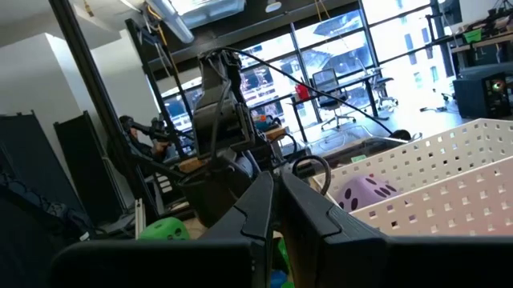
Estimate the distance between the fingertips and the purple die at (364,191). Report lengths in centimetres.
I estimate 27.8 centimetres.
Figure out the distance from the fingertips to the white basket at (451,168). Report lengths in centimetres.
43.4 centimetres in a straight line.
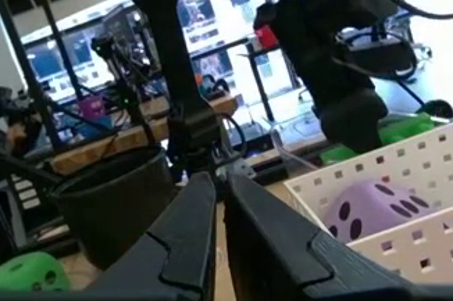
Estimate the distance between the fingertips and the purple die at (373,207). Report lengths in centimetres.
I estimate 27.8 centimetres.
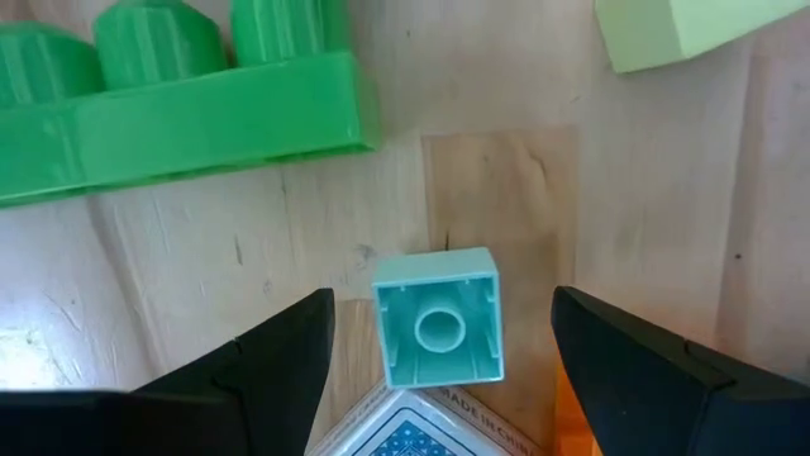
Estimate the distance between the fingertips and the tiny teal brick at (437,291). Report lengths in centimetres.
I estimate 0.5 centimetres.
